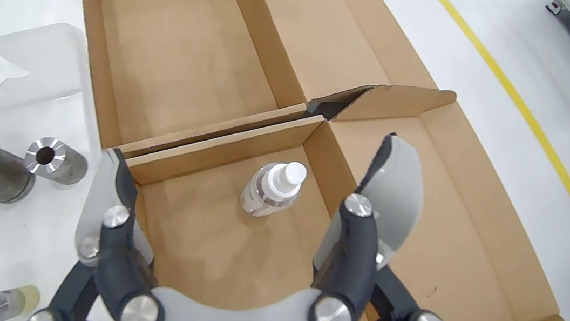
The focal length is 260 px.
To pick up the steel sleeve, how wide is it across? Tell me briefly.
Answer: roughly 38 millimetres
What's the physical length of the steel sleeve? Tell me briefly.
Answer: Around 60 millimetres, longest side.
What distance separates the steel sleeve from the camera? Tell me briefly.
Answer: About 243 millimetres from the camera.
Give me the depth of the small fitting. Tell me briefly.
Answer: It's about 203 millimetres away.
